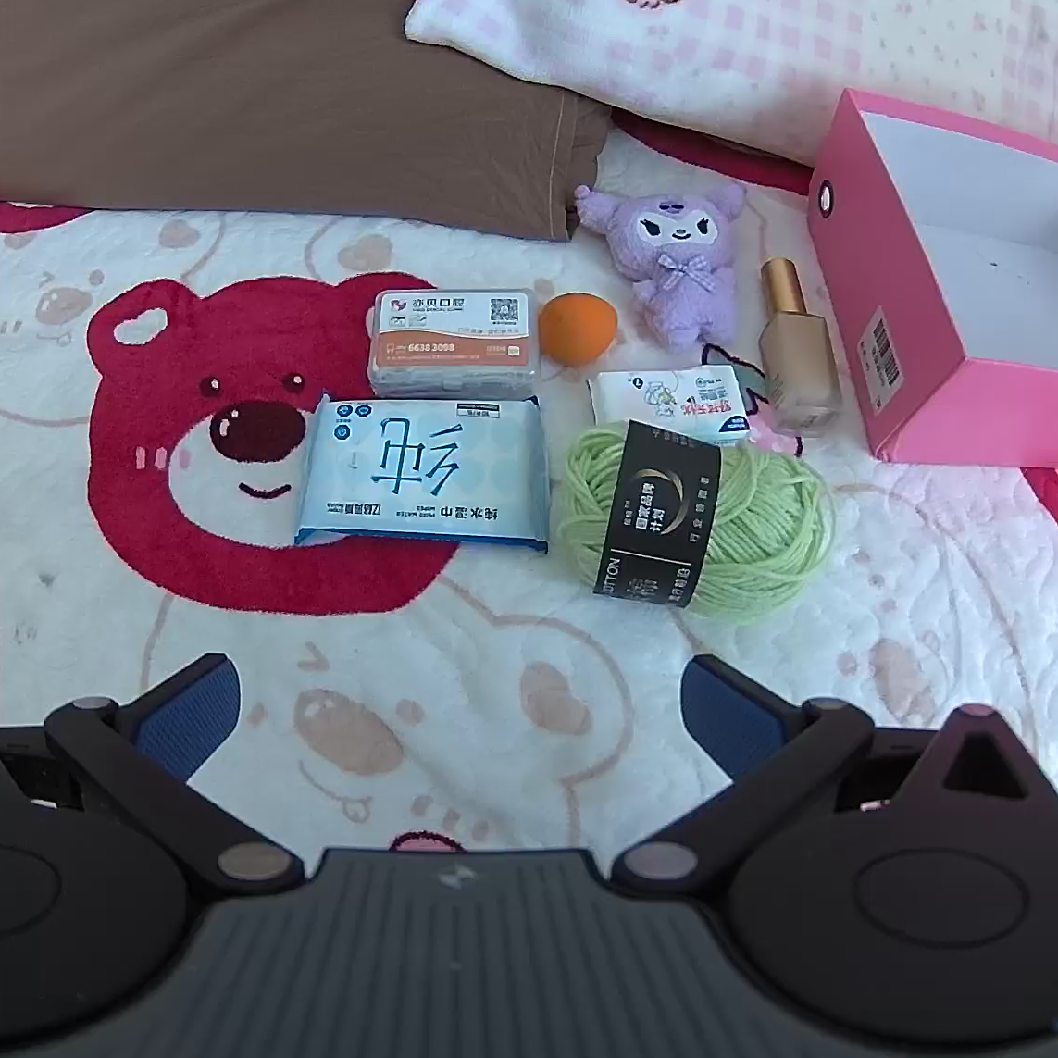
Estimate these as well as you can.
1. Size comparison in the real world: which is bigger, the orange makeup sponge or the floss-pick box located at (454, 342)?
The floss-pick box
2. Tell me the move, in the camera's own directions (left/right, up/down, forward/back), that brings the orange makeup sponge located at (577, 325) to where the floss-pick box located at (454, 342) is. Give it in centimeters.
6.5 cm left; 1.1 cm down; 0.2 cm back
